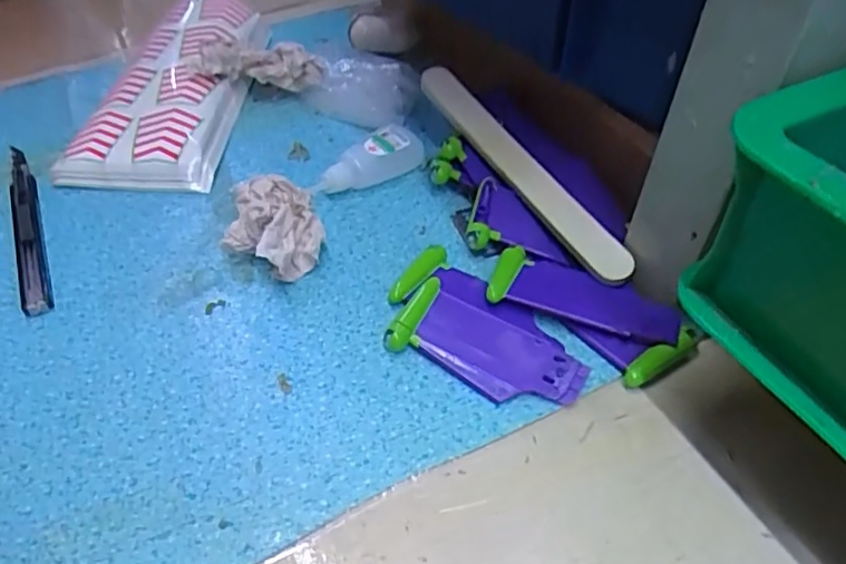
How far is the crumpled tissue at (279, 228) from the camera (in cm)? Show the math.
Opposite edges: (233, 191), (323, 241)
Physical span across the view: about 5.7 cm
Apparent span = sqrt((323 - 233)^2 + (241 - 191)^2) = 103 px
Focal length: about 650 px
Depth = focal length * physical span / apparent span = 650 * 5.7 / 103 = 36.0 cm
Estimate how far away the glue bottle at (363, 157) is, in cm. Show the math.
Opposite edges: (310, 189), (424, 146)
Physical span across the view: about 7.7 cm
Apparent span = sqrt((424 - 310)^2 + (189 - 146)^2) = 122 px
Depth = focal length * physical span / apparent span = 650 * 7.7 / 122 = 41.0 cm
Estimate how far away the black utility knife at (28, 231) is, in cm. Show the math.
Opposite edges: (16, 148), (37, 316)
Physical span across the view: about 10.2 cm
Apparent span = sqrt((37 - 16)^2 + (316 - 148)^2) = 169 px
Depth = focal length * physical span / apparent span = 650 * 10.2 / 169 = 39.2 cm
